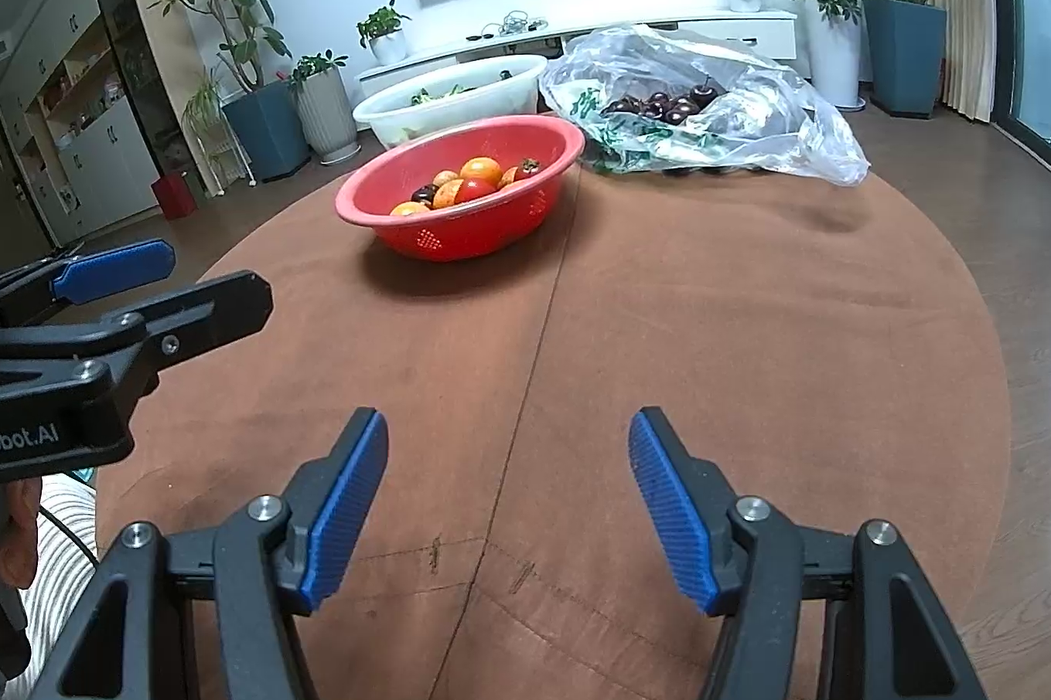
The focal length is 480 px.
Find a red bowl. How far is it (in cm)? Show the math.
Pixel: (481, 227)
Edge pixels: (362, 225), (577, 156)
Size in pixels = sqrt((577 - 362)**2 + (225 - 156)**2) = 226 px
Actual size ~ 14.6 cm
Depth = focal length * actual size / size in pixels = 480 * 14.6 / 226 = 31.0 cm
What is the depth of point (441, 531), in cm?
17.2
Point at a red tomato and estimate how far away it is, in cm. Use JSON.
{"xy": [472, 185], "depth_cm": 34.5}
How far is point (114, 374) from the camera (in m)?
0.075
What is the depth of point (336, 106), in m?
2.226
